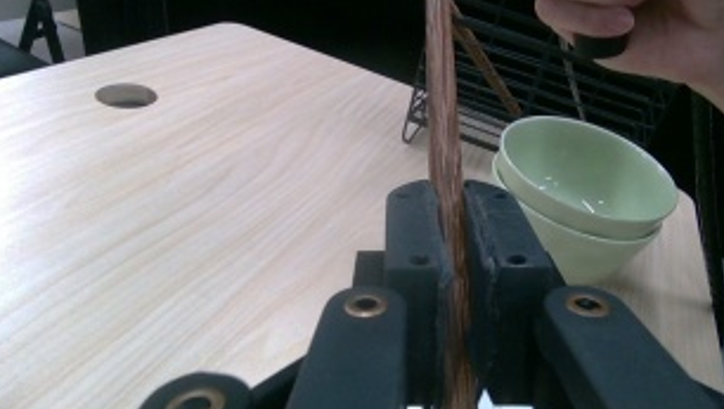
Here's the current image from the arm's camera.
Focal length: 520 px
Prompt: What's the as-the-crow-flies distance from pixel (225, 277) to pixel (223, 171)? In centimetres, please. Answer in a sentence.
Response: distance from pixel (225, 277) to pixel (223, 171) is roughly 11.4 cm

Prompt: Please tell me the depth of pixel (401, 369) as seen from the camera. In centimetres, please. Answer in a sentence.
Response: Pixel (401, 369) is at a depth of 6.0 cm.

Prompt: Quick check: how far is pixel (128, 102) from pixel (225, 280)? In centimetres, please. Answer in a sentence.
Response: The Euclidean distance from pixel (128, 102) to pixel (225, 280) measures 23.5 cm.

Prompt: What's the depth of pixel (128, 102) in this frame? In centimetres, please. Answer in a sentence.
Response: From the viewpoint of this photo, pixel (128, 102) is 46.0 cm away.

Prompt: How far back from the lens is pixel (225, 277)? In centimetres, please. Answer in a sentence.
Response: The estimated depth of pixel (225, 277) from the camera is 31.3 cm.

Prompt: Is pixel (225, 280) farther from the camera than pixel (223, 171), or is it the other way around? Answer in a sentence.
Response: Out of pixel (225, 280) and pixel (223, 171), the one further from the camera is pixel (223, 171).

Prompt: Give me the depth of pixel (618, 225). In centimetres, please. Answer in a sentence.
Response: Seen from the camera, pixel (618, 225) lies at a depth of 29.7 cm.

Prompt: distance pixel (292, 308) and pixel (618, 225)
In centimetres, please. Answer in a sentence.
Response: The distance from pixel (292, 308) to pixel (618, 225) is 19.9 cm.

